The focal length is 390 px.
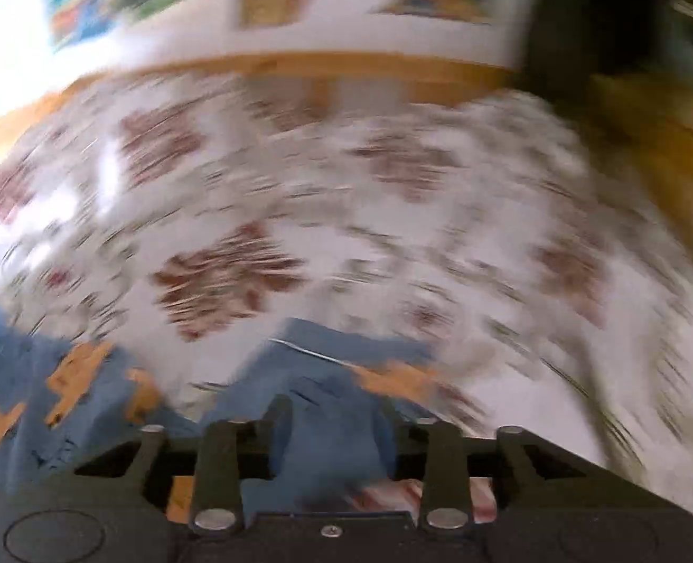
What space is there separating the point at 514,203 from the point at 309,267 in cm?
24.0

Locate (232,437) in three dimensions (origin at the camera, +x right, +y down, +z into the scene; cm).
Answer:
(-2.5, 3.4, 7.9)

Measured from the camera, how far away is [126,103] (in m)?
0.534

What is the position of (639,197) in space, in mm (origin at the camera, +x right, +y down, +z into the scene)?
(378, -116, 401)

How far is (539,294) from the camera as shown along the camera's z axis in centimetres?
33.7

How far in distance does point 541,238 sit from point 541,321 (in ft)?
0.355

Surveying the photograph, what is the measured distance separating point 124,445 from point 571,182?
429mm

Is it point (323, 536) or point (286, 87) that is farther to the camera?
point (286, 87)

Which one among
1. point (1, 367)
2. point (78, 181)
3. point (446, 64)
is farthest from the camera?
point (446, 64)

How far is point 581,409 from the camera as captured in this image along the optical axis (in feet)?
0.758

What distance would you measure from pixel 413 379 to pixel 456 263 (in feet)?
0.548

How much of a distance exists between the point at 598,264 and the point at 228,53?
781mm

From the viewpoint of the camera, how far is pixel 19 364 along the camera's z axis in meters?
0.250

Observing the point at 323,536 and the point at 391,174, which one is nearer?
the point at 323,536

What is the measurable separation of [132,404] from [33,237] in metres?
0.325

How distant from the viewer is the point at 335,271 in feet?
1.244

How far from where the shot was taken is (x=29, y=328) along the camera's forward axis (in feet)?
0.975

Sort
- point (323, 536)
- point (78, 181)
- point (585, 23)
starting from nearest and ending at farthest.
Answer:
point (323, 536) → point (585, 23) → point (78, 181)

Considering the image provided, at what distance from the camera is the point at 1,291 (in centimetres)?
31.5

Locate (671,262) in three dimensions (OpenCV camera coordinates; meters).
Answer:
(0.297, -0.025, 0.272)

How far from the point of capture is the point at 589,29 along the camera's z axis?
35.2 cm

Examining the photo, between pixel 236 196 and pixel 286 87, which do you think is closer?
pixel 236 196

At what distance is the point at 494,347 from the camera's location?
0.291 m
